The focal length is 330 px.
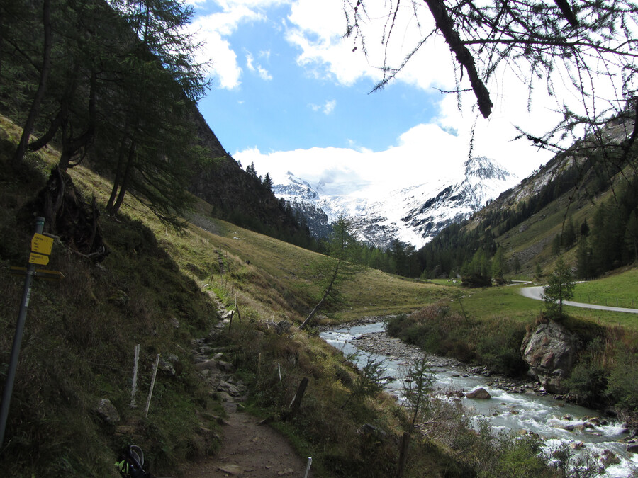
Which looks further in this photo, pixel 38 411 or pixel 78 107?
pixel 78 107

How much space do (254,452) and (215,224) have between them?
221 feet

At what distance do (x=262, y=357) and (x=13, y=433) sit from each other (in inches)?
371

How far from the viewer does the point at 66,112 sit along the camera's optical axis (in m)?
12.3

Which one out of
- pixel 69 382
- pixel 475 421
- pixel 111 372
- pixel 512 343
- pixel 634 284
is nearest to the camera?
pixel 69 382

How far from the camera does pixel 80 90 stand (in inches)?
515

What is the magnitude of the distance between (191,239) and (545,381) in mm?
30926

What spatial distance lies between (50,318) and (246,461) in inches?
188

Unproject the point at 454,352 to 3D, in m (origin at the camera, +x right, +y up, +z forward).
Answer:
(11.20, -9.36, 26.86)

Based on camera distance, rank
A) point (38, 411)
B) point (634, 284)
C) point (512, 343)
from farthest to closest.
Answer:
point (634, 284) → point (512, 343) → point (38, 411)

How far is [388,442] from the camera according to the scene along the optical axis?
8.70 m

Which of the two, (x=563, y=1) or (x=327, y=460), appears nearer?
(x=563, y=1)

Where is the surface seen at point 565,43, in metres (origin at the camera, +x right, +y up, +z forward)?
(1.84, 1.46, 2.44)

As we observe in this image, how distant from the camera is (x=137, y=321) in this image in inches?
354

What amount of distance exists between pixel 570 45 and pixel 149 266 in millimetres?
14788

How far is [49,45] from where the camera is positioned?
10.4 metres

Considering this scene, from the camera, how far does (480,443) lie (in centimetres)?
1038

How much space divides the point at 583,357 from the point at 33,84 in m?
29.8

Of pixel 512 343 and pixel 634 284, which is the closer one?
pixel 512 343

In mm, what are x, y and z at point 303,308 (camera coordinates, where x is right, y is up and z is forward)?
(-1799, -7838, 36719)

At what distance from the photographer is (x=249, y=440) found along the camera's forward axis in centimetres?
766

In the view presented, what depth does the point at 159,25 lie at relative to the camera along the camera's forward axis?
14109 millimetres

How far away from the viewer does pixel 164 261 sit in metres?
15.8
